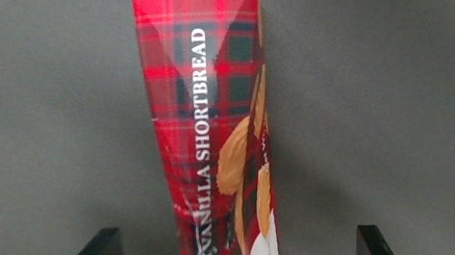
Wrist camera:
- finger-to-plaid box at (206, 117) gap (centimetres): 6.7
